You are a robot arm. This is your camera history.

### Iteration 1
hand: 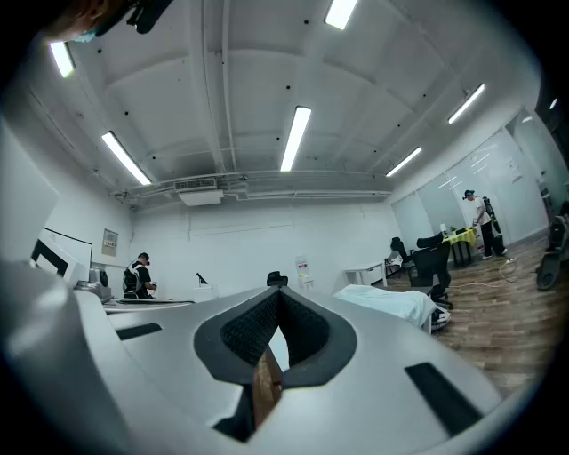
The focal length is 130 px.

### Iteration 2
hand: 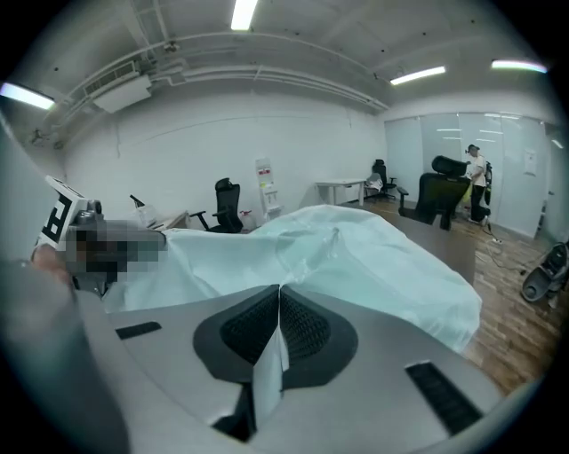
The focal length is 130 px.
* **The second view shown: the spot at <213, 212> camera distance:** 226 cm
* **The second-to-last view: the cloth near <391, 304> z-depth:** 68 cm
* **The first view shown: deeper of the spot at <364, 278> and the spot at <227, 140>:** The spot at <364, 278>
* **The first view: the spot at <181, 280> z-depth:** 250 cm
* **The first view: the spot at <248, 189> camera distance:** 305 cm
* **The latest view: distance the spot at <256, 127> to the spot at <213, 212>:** 174 cm
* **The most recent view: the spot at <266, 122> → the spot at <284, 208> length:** 173 cm
